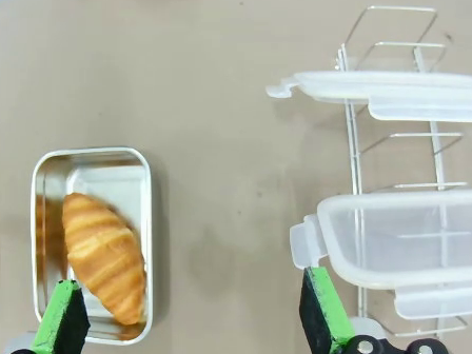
The actual length of the bread near (x=103, y=247) is close to 4.7 inches.
The range from the camera to the lid near (x=398, y=96) is 7.7 inches.
The breadth of the bread near (x=103, y=247) is about 2.8 inches.
